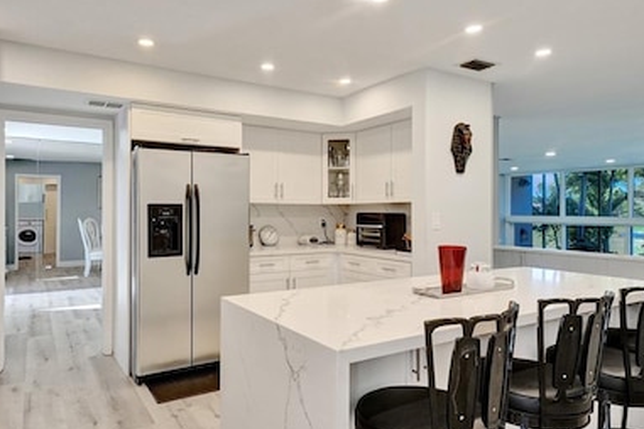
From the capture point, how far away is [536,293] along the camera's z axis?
2.29m

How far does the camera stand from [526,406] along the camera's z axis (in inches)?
66.8

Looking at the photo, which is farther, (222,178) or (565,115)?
(565,115)

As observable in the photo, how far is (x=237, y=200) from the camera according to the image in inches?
159

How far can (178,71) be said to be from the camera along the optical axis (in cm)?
387

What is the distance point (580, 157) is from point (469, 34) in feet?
26.6

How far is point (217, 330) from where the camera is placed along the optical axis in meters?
3.93

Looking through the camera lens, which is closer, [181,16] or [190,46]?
[181,16]

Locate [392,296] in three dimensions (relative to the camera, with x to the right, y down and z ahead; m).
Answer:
(0.33, 0.38, 2.19)

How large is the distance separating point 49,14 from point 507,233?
43.3 feet

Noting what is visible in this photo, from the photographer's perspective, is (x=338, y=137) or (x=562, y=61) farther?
(x=338, y=137)

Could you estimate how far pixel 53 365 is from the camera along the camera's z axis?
392 centimetres

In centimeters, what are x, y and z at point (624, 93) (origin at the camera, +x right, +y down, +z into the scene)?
(303, -122, 480)

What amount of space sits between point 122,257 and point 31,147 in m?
5.27

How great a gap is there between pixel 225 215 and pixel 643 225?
33.5 ft

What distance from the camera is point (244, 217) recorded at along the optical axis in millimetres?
4072

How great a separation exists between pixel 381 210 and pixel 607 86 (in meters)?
2.48

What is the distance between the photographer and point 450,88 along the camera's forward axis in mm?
4100

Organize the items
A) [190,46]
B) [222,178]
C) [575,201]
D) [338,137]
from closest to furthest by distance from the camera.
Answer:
1. [190,46]
2. [222,178]
3. [338,137]
4. [575,201]

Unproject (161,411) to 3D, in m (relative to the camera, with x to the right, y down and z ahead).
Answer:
(-1.10, 1.34, 3.12)

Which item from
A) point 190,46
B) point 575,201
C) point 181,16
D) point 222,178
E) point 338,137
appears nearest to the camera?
point 181,16

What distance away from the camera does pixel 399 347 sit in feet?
4.88

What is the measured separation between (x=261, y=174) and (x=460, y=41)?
7.97 ft
